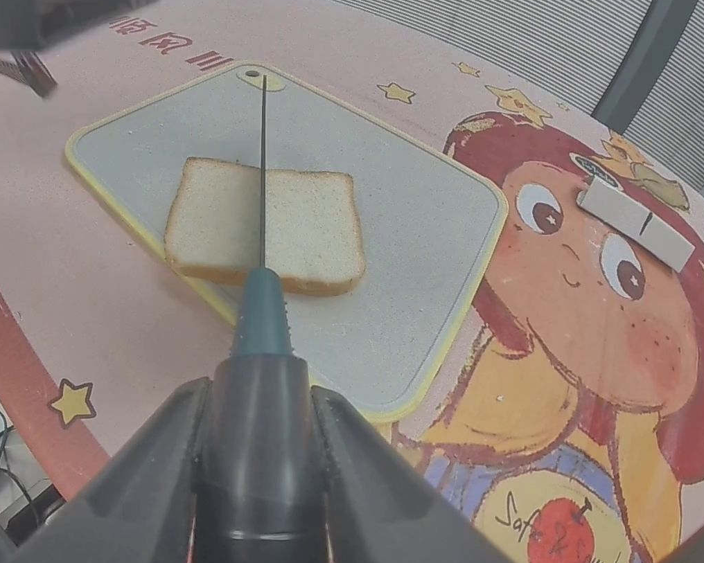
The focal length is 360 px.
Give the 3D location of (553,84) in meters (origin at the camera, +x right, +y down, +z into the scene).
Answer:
(0.675, -0.579, 1.009)

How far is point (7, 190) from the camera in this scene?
145 mm

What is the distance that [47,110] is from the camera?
187 mm

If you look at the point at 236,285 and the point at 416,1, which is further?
the point at 416,1

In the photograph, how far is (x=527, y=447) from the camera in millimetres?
165

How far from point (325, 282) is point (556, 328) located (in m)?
0.141

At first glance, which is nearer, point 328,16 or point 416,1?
point 328,16

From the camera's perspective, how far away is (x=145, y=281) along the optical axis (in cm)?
15.0

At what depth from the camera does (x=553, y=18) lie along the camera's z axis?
87.2 centimetres

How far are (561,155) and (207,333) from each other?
14.09 inches

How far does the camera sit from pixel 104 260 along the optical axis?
148 mm

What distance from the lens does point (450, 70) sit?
1.260 feet

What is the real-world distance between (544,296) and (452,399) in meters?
0.097

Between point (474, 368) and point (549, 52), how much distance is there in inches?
47.19

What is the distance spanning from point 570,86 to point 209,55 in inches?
45.55

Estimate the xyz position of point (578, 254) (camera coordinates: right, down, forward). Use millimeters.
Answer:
(165, -13, 251)

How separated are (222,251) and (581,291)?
224 millimetres

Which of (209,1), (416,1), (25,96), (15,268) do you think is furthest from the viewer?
(416,1)

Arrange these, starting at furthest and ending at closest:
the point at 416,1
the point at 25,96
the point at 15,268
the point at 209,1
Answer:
the point at 416,1
the point at 209,1
the point at 25,96
the point at 15,268

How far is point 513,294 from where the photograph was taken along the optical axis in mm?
212

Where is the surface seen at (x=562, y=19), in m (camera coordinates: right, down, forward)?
(0.682, -0.723, 0.861)

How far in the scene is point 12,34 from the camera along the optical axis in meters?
0.045

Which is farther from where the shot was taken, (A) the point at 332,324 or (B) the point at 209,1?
(B) the point at 209,1
